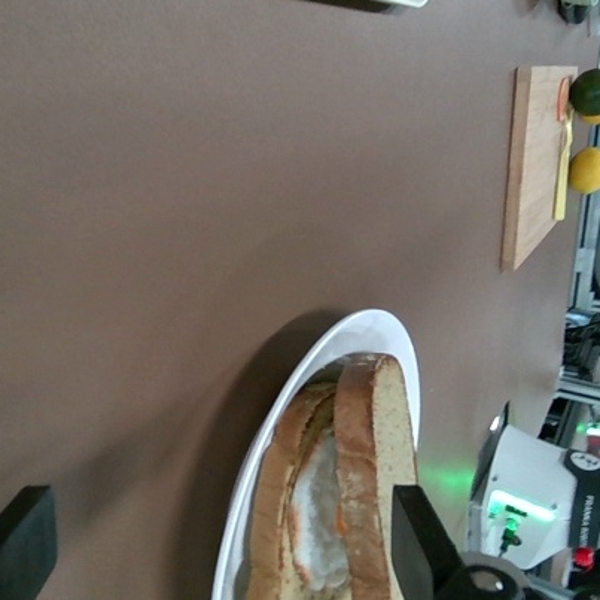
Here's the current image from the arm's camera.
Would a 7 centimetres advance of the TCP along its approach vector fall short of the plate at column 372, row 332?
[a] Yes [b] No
a
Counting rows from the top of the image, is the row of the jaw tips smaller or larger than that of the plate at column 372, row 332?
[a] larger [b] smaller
a
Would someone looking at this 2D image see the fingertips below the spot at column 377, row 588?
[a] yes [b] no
b
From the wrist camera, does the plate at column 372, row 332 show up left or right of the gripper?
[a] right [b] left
a
